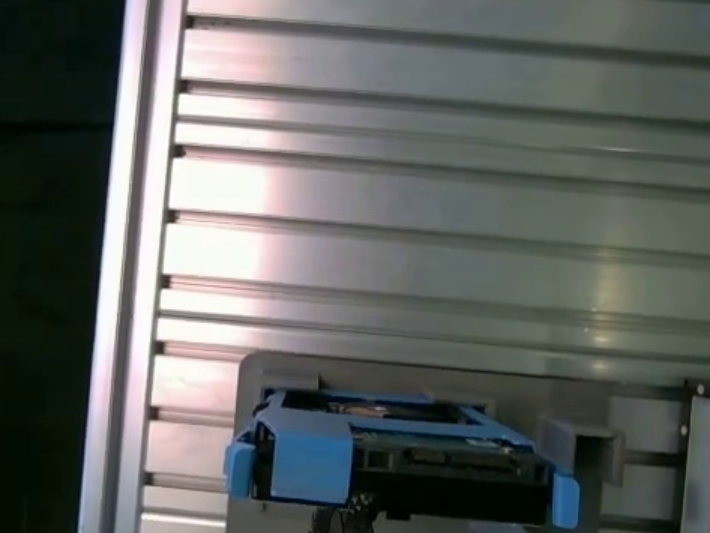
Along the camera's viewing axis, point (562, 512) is 19.3 centimeters out.
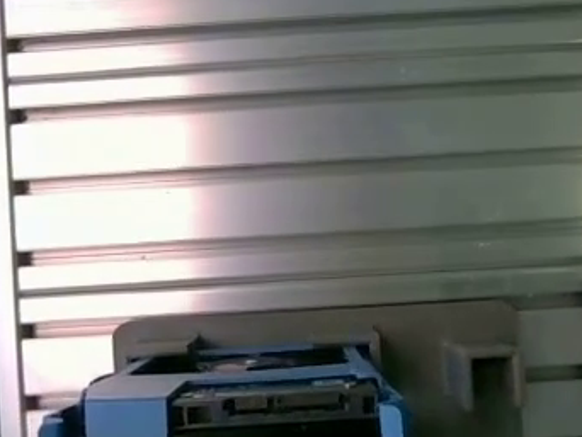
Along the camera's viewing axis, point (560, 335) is 36.5 centimeters out.
